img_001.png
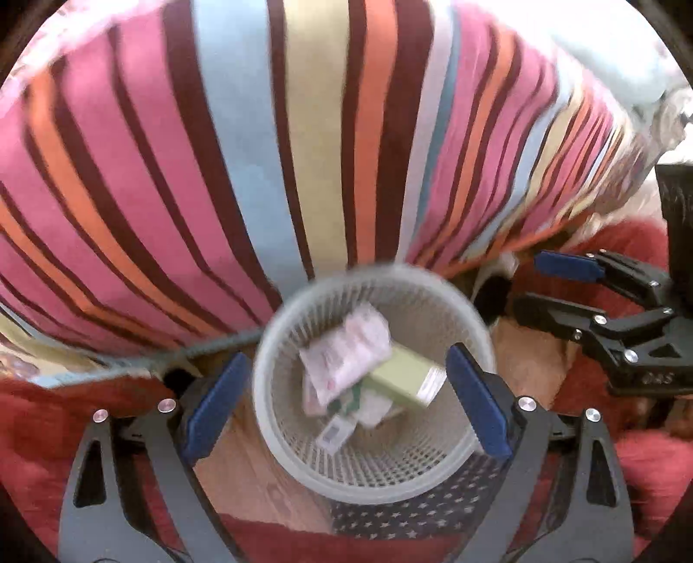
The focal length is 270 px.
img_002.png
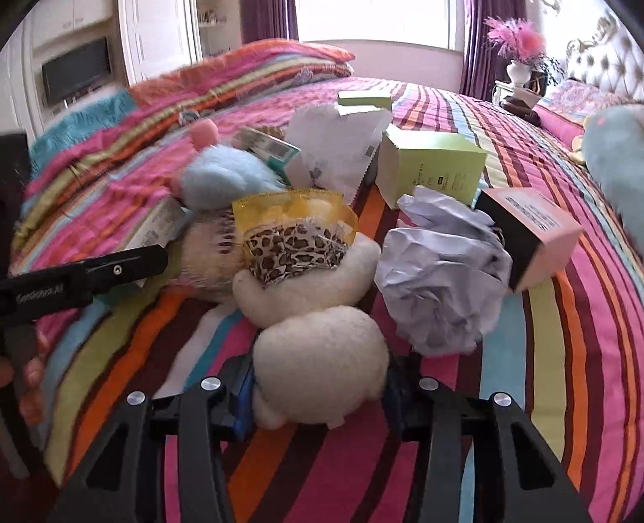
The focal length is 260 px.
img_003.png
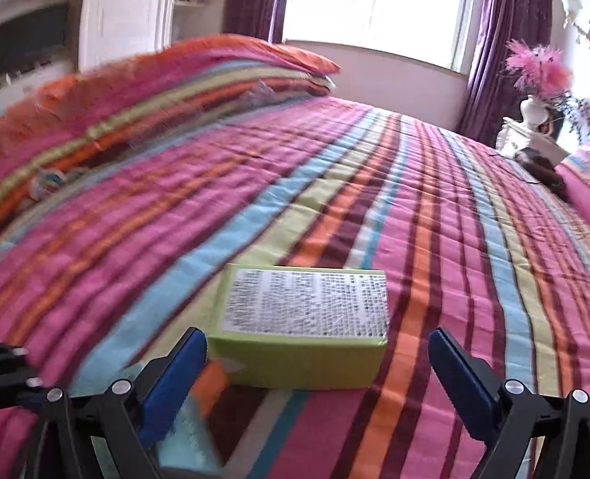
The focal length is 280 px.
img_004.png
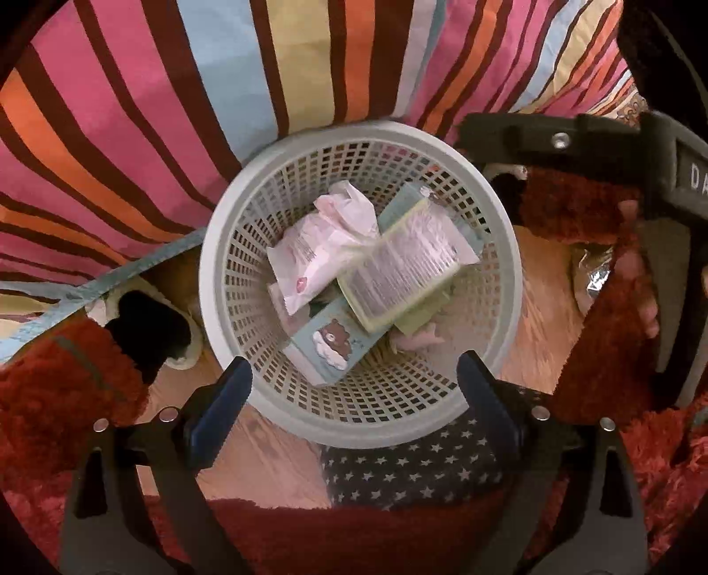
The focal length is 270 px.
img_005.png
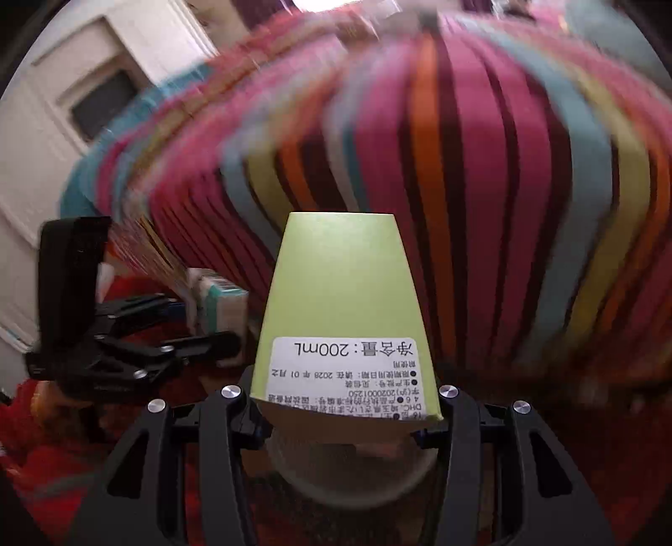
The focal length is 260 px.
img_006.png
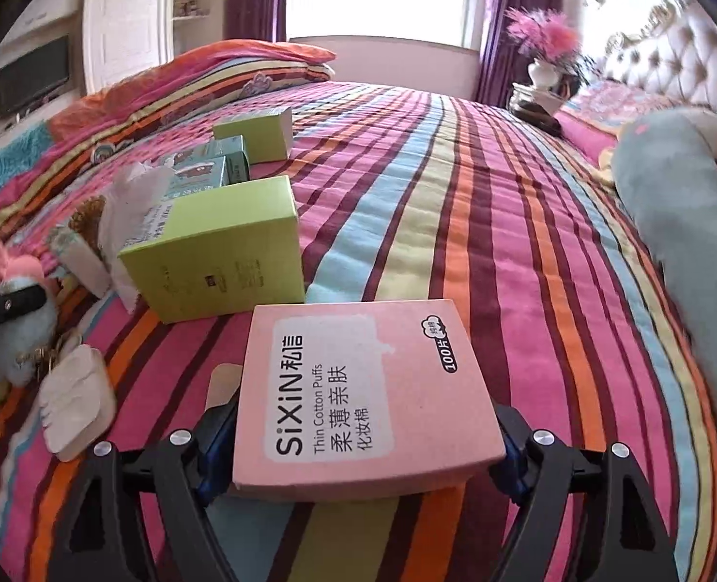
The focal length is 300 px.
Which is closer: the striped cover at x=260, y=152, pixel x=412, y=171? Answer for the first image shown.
the striped cover at x=260, y=152
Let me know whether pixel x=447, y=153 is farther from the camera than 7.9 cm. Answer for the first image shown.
yep
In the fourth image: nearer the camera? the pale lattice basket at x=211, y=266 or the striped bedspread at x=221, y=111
the striped bedspread
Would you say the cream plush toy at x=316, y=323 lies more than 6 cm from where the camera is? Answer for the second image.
yep
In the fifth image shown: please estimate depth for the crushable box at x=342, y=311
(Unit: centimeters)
8.4 cm
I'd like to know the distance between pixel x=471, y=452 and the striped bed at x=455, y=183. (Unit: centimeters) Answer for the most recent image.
28.4 cm
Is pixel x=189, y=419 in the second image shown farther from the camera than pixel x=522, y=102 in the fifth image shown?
nope
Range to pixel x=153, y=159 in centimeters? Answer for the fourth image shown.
10.6 cm
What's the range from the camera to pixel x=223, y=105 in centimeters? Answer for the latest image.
65.5 cm
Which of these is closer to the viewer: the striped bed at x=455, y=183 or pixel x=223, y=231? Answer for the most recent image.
pixel x=223, y=231
